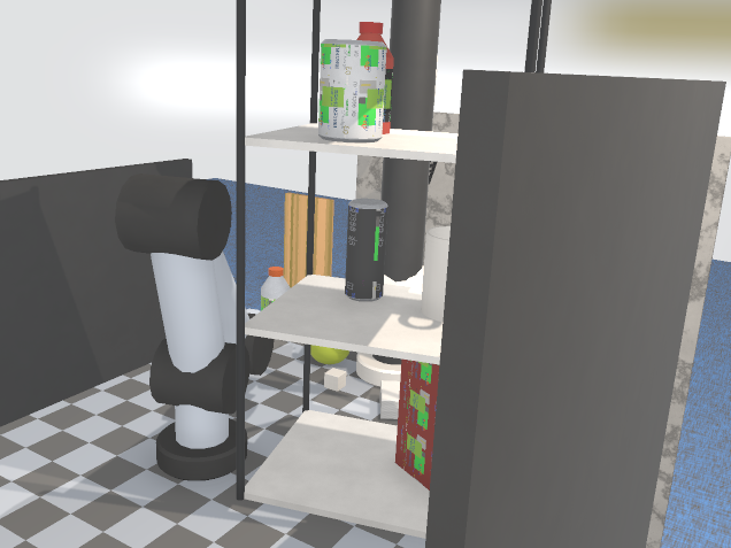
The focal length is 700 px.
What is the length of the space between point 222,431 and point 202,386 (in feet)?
0.297

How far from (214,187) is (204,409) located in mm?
310

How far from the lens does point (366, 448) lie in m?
1.027

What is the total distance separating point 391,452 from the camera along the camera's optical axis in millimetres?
1021

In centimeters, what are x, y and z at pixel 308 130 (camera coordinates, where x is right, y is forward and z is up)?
(-7.3, 89.3, 18.4)

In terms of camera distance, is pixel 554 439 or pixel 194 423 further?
pixel 194 423

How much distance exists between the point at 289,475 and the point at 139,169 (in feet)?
2.715

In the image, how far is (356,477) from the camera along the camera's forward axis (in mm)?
956

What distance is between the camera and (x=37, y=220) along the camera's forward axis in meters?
1.316

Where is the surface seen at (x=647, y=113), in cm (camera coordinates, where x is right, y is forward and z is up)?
(21.7, 53.4, 12.3)

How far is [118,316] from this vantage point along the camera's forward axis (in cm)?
153.1

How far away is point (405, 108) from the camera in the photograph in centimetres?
113.5

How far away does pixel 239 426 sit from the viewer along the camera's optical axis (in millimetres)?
880

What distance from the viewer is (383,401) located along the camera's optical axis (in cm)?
112.2

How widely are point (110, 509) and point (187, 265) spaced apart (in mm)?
321

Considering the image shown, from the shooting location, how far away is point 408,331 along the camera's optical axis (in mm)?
858

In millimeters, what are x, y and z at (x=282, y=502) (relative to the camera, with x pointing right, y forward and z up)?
(-105, 899, -289)

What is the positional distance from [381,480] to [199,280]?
361 millimetres

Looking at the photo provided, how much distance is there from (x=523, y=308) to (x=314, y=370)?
97.7cm
